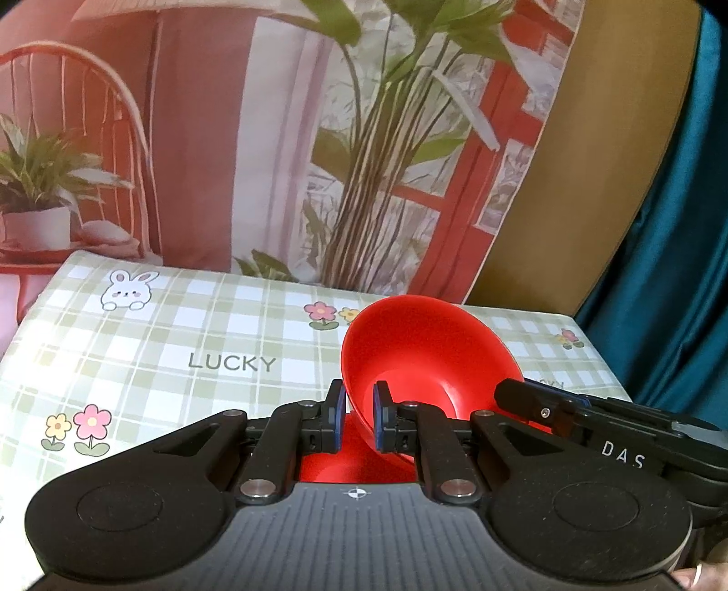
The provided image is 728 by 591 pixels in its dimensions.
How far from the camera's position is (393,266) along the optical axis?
47.3cm

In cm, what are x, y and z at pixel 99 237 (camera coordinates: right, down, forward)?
(-37.1, -10.0, 37.1)

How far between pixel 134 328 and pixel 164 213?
16.6 centimetres

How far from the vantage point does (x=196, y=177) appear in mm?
355

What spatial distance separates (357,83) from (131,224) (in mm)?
338

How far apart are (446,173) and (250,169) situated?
0.237m

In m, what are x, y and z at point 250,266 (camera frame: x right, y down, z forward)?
(-0.153, -0.058, 0.462)

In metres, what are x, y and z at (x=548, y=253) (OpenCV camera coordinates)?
(0.311, -0.088, 0.494)

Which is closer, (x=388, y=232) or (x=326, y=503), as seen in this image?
(x=326, y=503)

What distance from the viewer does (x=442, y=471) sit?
0.064 metres

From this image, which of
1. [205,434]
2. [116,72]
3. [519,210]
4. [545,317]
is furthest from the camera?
[545,317]

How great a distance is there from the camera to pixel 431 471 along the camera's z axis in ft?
0.211

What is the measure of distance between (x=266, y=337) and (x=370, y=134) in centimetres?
25.3

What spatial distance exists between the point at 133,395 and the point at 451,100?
443 mm

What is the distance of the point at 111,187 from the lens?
0.329m

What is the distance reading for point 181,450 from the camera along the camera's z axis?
0.233 ft

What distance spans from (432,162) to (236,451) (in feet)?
1.269

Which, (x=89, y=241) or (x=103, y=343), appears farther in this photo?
(x=89, y=241)

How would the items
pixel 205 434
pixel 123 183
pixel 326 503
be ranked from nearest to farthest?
pixel 326 503, pixel 205 434, pixel 123 183

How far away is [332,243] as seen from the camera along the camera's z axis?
44.6cm

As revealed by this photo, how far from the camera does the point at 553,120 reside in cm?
35.9

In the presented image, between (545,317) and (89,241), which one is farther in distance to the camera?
(545,317)

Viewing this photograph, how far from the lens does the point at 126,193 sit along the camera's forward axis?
1.123 feet
